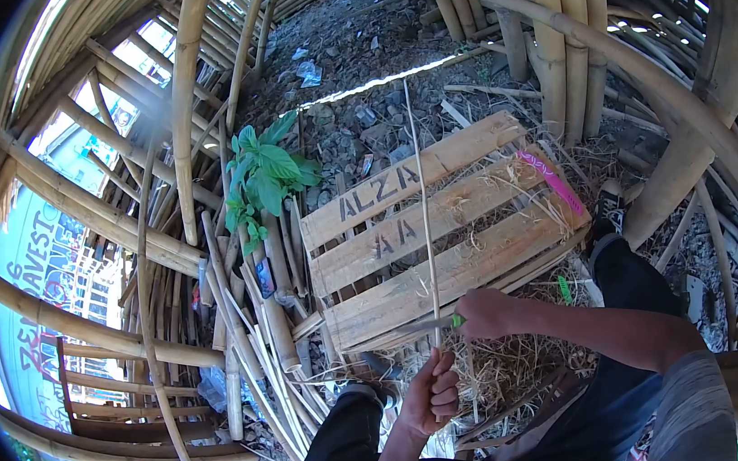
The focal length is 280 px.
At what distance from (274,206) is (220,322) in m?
0.579

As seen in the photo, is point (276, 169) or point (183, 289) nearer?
point (276, 169)

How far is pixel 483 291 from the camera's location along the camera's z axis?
396mm

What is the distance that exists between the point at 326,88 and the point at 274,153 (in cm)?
84.9

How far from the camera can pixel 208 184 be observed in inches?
66.07

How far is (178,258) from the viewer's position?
1.182m

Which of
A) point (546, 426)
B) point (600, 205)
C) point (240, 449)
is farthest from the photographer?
point (240, 449)

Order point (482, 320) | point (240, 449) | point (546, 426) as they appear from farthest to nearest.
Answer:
point (240, 449) → point (546, 426) → point (482, 320)

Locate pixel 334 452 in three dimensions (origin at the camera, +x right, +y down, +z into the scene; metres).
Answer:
(-0.071, 0.395, 0.379)

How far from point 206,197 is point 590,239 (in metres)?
1.939

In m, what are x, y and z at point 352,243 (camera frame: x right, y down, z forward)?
(-0.036, 0.029, 0.615)

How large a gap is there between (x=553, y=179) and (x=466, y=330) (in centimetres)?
36.3

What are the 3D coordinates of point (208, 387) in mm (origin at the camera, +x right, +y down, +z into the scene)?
(-885, 833, 1141)

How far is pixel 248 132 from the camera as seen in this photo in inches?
43.02

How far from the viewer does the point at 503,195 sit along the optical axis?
0.509 meters

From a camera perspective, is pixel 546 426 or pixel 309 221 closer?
pixel 546 426

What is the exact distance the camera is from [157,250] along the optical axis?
1.084m

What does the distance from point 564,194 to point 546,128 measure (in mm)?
499

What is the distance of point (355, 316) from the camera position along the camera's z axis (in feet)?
1.810

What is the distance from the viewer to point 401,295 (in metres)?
0.530

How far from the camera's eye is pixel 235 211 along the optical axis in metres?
1.155

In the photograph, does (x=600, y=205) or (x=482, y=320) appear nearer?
(x=482, y=320)

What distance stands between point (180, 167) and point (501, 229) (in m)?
0.973
